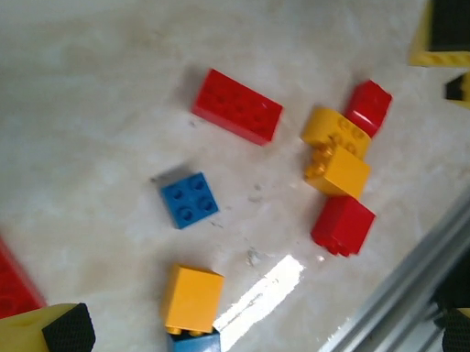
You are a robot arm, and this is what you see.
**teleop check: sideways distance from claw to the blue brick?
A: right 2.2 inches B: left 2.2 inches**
B: left 2.2 inches

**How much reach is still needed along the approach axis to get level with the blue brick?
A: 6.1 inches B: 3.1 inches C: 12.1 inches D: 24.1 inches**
A: 6.1 inches

